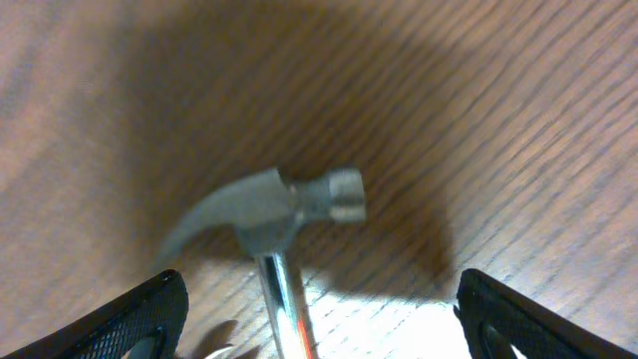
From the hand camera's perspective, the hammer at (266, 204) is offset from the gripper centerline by twenty-two millimetres up.
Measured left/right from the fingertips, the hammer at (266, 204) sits fifteen millimetres left.
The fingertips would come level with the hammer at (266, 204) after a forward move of fifteen millimetres.
